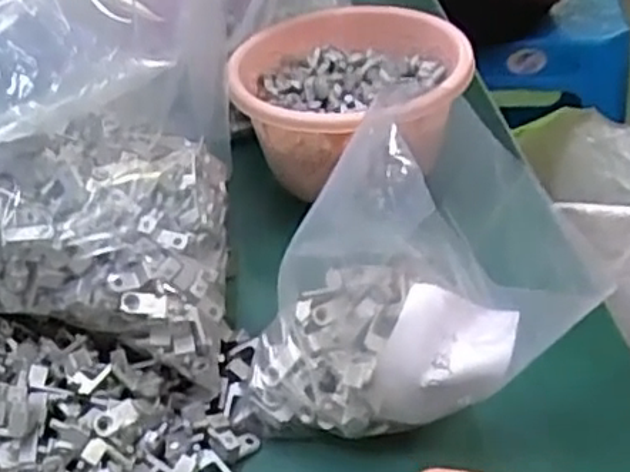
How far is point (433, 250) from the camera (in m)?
0.31
